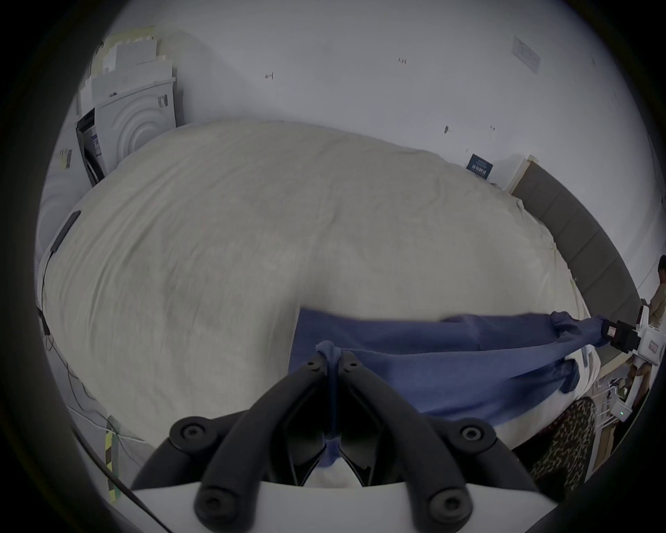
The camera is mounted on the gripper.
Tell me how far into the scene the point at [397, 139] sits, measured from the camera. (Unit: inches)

roughly 35.0 in

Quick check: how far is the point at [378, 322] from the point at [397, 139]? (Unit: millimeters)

roughly 1053 mm

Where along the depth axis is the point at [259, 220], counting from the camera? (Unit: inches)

roughly 11.6 in

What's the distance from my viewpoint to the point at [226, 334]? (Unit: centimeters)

roughly 18.4 cm

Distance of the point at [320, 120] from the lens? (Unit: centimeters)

roughly 85.9 cm

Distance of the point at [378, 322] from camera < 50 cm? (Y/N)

Y

